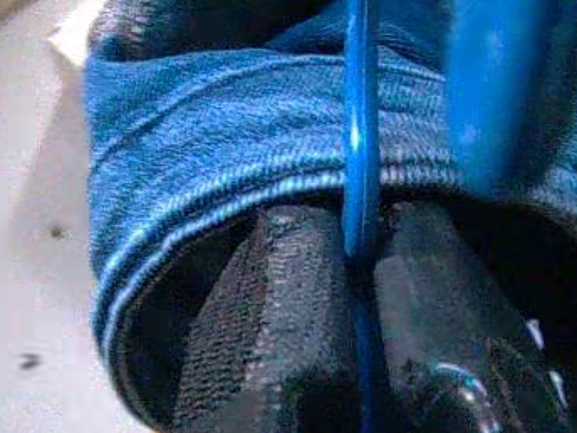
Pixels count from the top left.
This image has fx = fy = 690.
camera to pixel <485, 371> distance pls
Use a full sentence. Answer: Measured from the camera, pixel <485, 371> is 50 millimeters away.
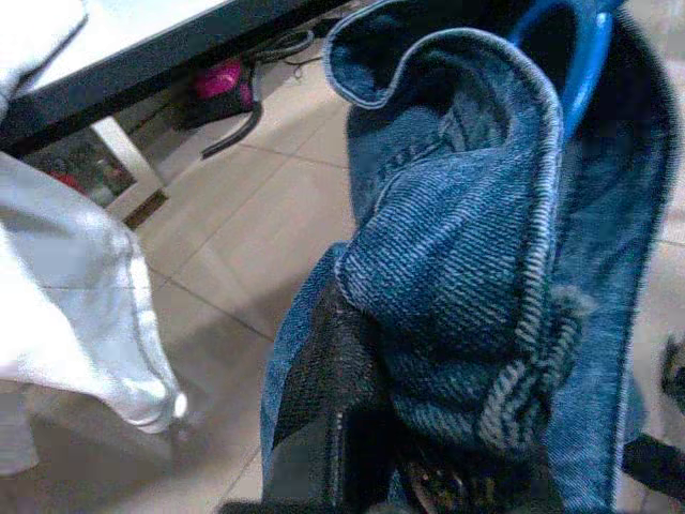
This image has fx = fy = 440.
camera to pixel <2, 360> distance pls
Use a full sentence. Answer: Measured from the camera, pixel <2, 360> is 185 millimeters away.
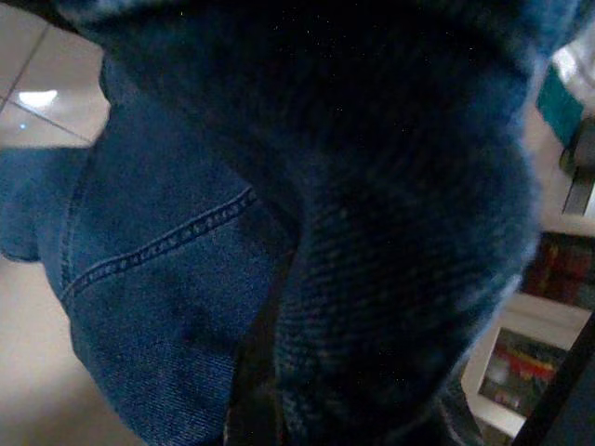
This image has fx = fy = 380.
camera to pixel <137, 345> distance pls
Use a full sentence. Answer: Measured from the camera, pixel <137, 345> is 114 millimeters away.
